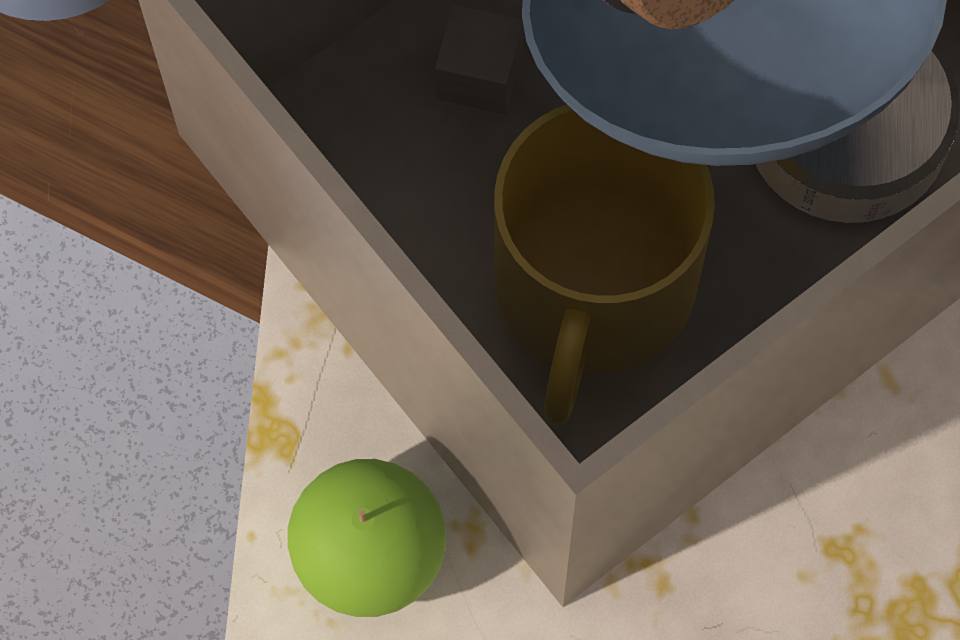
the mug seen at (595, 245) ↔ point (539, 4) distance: 11.7 cm
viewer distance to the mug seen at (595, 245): 102.1 cm
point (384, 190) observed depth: 103.4 cm
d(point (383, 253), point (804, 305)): 14.5 cm
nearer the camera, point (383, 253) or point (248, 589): point (383, 253)
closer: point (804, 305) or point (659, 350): point (804, 305)
